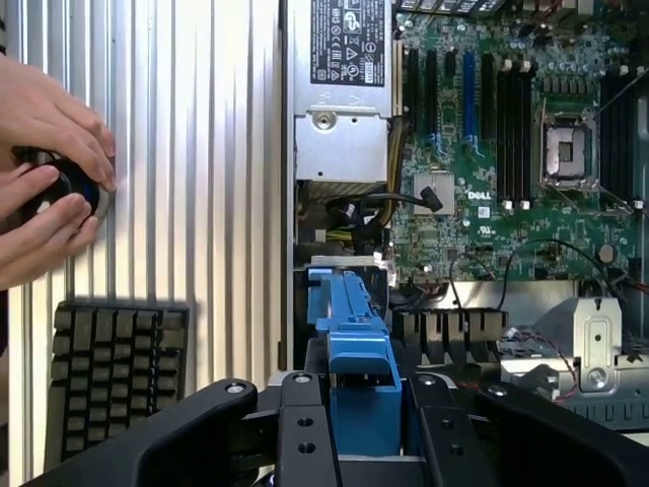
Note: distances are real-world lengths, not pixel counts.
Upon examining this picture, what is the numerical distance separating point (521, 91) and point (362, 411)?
17.41 inches

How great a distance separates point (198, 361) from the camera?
1.418 feet

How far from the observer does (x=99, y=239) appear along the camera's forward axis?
421 mm

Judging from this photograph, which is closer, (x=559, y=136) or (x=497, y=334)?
(x=497, y=334)

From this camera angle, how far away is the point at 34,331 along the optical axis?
1.357 feet

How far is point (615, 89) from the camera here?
0.450 metres

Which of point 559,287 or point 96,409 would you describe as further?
point 559,287

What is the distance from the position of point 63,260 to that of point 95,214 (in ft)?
0.209

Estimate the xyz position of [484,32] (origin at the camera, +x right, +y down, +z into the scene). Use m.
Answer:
(0.177, -0.237, 0.435)

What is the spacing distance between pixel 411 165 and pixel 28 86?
14.89 inches

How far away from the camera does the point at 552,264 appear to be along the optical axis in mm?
448

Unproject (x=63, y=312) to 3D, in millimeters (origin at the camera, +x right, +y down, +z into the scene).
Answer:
(-254, 63, 384)

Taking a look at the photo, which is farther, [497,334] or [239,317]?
[239,317]

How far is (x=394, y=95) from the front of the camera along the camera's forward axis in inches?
16.21

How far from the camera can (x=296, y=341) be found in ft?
0.918

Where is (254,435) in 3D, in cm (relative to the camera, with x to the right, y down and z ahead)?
(-1.8, 4.7, 10.0)

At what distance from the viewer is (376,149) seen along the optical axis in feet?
0.900

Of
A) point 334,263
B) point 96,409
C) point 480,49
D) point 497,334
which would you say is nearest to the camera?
point 334,263

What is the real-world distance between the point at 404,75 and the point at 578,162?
223 mm

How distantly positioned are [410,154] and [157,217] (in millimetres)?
279

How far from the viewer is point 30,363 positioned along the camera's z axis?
0.416 metres

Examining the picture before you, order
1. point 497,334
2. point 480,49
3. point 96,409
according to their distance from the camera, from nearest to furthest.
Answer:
point 497,334 < point 96,409 < point 480,49

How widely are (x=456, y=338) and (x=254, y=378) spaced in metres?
0.221
